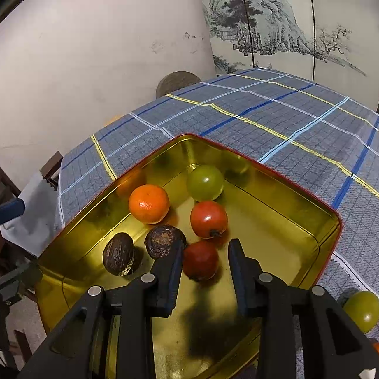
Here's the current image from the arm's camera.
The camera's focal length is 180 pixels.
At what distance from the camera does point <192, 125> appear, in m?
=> 0.288 m
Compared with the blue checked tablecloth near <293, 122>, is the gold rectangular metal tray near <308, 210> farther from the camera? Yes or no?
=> No
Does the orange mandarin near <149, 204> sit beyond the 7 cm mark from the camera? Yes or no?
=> Yes
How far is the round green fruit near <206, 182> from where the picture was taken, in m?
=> 0.161 m
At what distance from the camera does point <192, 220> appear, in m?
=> 0.150 m
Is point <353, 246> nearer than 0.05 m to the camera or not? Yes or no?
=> No
